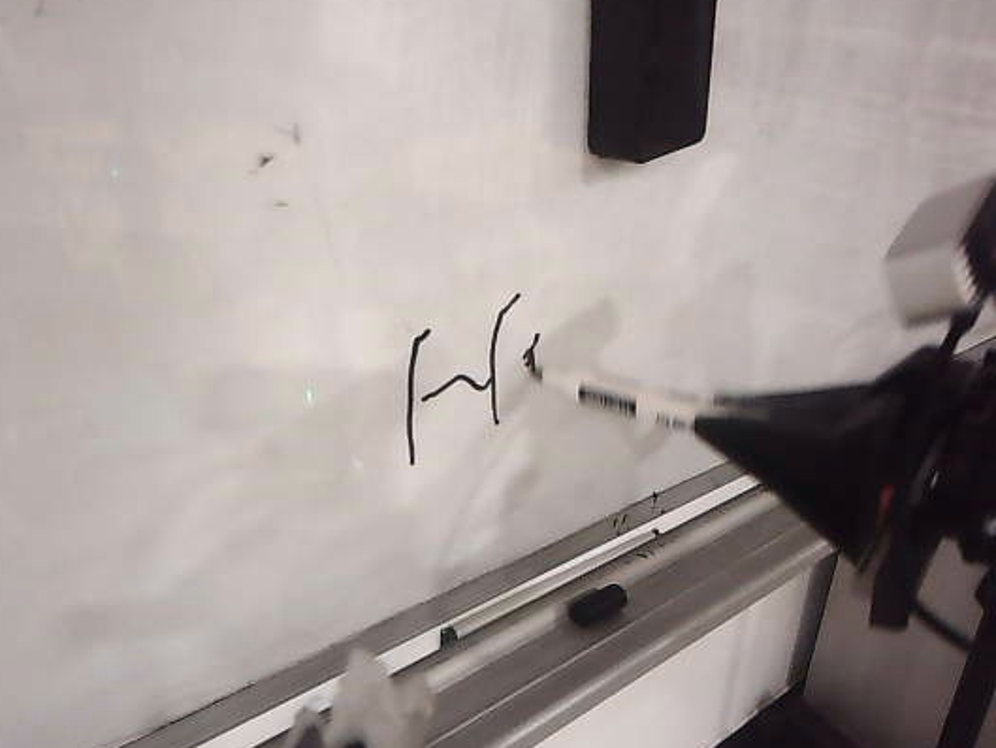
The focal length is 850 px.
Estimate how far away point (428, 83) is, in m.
0.317
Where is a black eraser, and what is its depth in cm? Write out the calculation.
Location: (652, 51)
Endpoints: (587, 57), (710, 61)
Size in the image = √((710 - 587)² + (61 - 57)²) = 123 px
Actual size ≈ 5.3 cm
Distance = focal length × actual size / size in the image = 850 × 5.3 / 123 = 36.6 cm
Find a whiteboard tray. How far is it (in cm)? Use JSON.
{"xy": [678, 590], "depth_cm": 50.5}
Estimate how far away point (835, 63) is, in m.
0.475
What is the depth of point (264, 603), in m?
0.366
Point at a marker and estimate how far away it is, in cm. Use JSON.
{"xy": [622, 404], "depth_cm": 38.8}
